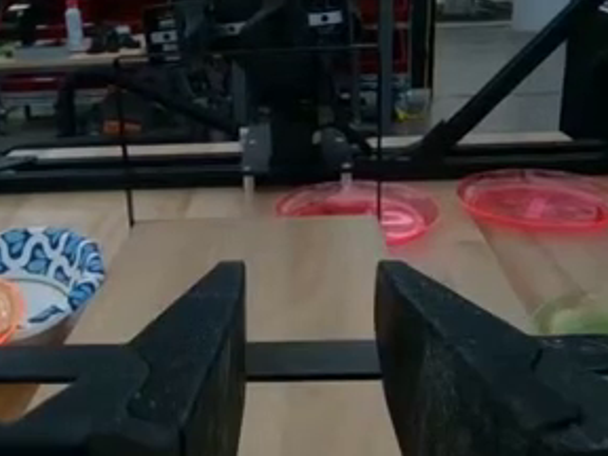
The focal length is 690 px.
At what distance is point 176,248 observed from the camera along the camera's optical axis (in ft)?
1.645

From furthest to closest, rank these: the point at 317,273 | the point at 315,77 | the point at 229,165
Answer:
the point at 229,165, the point at 315,77, the point at 317,273

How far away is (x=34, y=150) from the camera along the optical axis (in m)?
0.870

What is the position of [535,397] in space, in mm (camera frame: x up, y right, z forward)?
(-16, 22, 67)

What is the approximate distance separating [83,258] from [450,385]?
17.88 inches

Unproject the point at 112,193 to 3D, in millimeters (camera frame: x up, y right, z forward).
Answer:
(40, -218, 764)

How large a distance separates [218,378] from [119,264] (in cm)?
42.2

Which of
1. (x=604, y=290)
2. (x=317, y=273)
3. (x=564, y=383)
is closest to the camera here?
(x=564, y=383)

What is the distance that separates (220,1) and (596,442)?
56.9 centimetres

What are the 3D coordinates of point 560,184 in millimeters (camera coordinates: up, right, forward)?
(46, 265, 726)

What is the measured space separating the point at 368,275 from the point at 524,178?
0.365 m

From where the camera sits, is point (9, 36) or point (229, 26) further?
point (9, 36)

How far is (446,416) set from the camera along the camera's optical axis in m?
0.081

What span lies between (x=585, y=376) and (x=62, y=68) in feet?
9.765

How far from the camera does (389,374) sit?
10.1 centimetres

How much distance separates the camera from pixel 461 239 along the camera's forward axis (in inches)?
24.46

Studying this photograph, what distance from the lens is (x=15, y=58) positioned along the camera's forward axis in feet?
9.498

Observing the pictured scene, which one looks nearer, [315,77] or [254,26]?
[254,26]

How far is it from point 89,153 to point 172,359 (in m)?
0.834

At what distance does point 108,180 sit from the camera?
2.554 feet

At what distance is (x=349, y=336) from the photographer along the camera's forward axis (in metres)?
0.387

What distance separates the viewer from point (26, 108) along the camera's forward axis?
4303mm

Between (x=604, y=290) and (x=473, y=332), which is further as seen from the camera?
(x=604, y=290)
